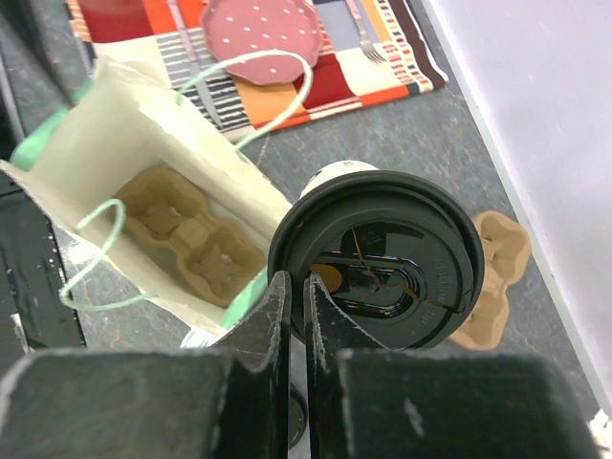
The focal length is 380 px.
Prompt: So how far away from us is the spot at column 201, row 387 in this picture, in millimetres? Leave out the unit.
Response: 32

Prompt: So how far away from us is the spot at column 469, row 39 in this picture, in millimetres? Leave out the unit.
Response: 674

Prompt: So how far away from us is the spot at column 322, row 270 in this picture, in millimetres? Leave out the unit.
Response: 152

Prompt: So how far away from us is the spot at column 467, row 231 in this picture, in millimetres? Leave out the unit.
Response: 150

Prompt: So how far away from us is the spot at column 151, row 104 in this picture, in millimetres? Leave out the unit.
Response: 329

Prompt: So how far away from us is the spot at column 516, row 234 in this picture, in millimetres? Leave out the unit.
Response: 589

